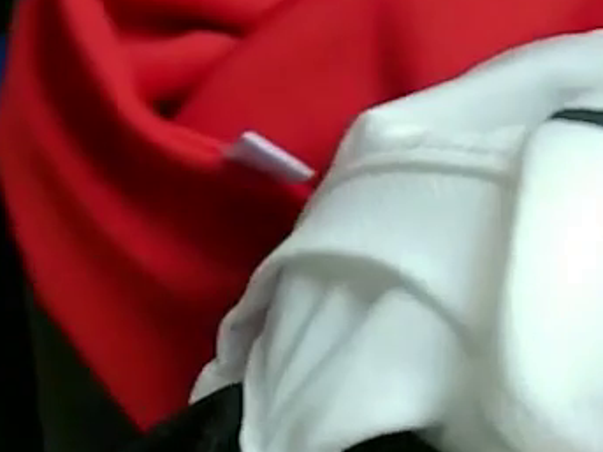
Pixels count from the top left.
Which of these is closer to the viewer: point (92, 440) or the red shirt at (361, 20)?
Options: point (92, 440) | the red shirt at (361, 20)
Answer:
the red shirt at (361, 20)
